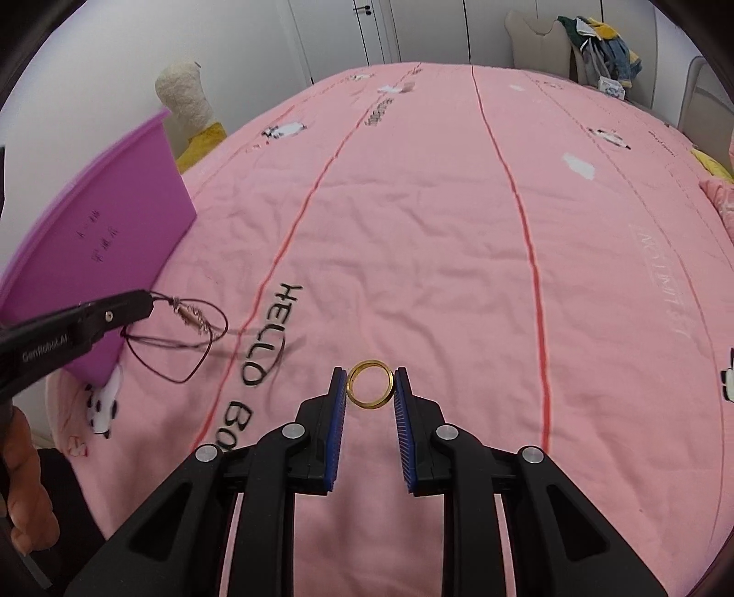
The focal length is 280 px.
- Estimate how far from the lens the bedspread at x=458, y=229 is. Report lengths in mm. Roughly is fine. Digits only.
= 255
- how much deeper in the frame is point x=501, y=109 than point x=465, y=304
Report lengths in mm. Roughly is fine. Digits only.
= 244
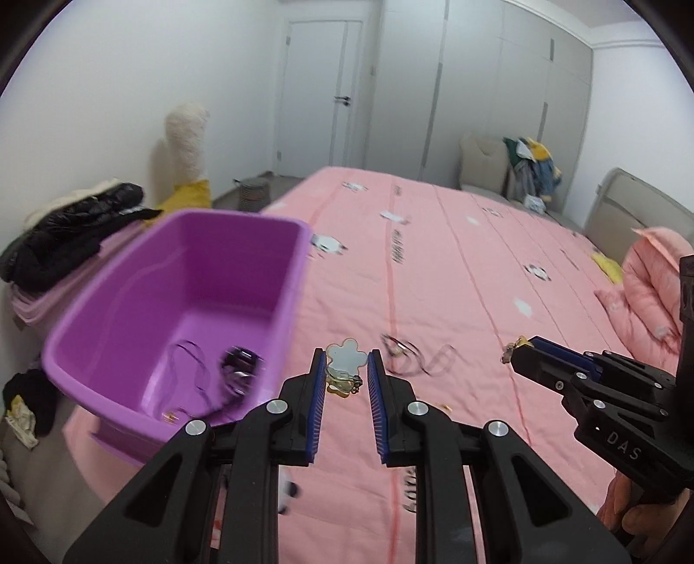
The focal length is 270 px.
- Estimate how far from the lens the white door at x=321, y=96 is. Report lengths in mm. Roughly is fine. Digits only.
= 2298
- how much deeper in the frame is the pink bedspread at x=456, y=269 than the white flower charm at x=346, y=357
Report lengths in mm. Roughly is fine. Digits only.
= 590
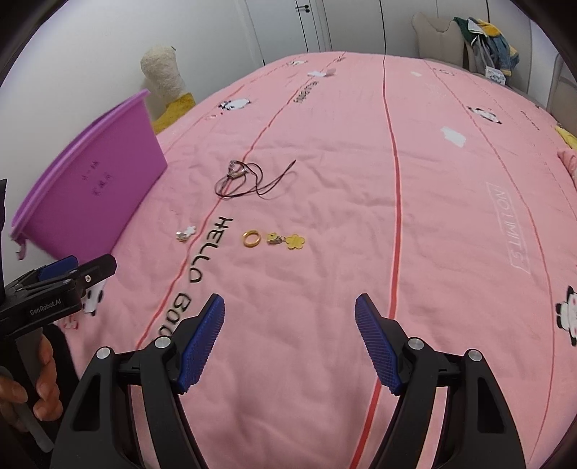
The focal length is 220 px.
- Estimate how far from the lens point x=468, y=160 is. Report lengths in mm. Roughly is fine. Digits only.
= 270
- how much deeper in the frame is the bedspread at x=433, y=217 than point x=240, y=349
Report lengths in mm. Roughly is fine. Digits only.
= 39
